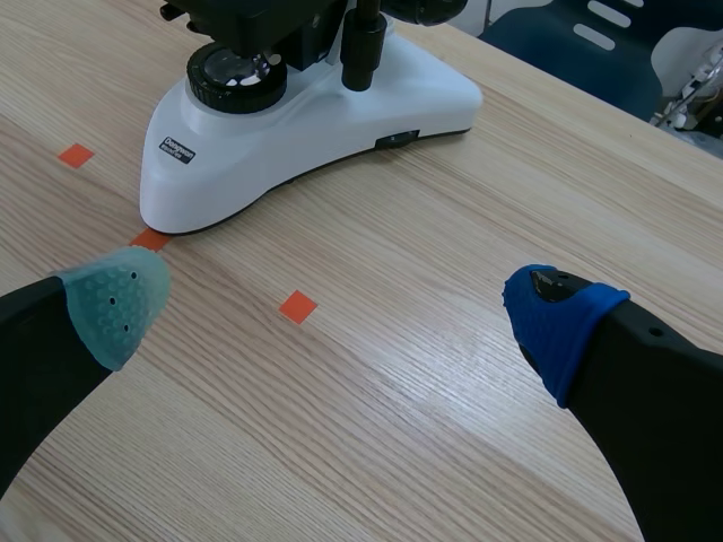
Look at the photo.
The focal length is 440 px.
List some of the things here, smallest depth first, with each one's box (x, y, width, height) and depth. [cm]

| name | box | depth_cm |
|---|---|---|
| white microscope | [140, 0, 342, 235] | 29.6 |
| orange square sticker | [280, 290, 37, 34] | 30.6 |
| orange square sticker | [129, 228, 43, 24] | 31.5 |
| orange square sticker | [59, 143, 35, 25] | 34.3 |
| dark blue plastic chair | [479, 0, 244, 121] | 100.6 |

